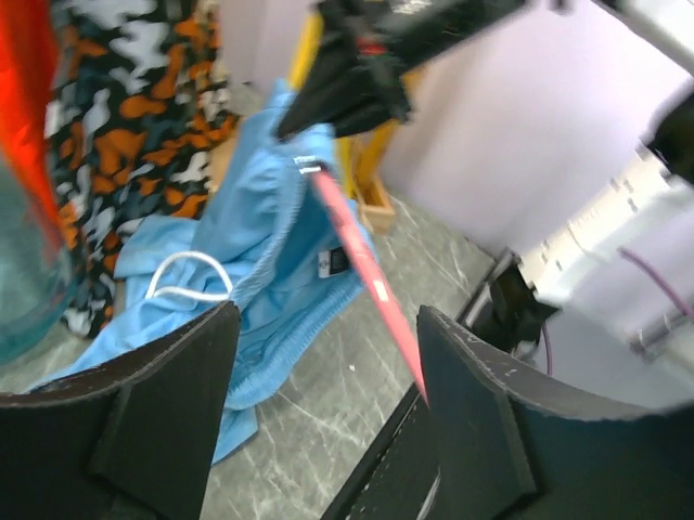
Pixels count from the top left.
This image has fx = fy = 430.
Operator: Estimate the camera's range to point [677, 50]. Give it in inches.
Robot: 13.0 inches
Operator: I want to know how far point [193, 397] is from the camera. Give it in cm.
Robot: 9.9 centimeters
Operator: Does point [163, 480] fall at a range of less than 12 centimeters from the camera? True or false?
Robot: True
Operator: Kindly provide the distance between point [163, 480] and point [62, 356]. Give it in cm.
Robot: 43.1 centimeters
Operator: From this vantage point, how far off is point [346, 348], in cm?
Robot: 55.9 centimeters
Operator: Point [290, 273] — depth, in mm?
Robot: 341 millimeters
